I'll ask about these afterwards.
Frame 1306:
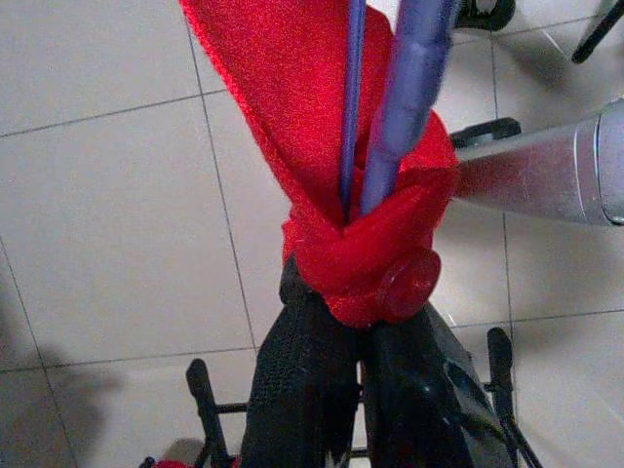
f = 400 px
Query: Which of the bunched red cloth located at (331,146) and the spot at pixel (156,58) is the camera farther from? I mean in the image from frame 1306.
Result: My answer is the spot at pixel (156,58).
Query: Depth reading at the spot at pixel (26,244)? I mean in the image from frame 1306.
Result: I'd estimate 87cm.
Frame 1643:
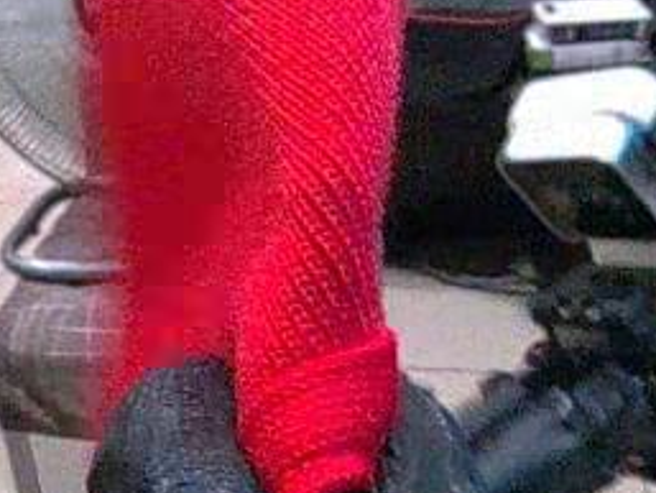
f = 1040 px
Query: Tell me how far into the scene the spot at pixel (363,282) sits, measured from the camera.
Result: Looks like 8cm.
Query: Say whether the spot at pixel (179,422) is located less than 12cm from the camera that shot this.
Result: yes
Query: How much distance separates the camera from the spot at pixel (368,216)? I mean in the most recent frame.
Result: 9cm, roughly.
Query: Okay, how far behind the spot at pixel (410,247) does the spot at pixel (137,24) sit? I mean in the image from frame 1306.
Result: The spot at pixel (137,24) is 68cm farther back.
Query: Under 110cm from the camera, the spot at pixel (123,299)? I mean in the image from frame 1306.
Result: yes
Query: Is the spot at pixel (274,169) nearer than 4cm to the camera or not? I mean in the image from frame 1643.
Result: no
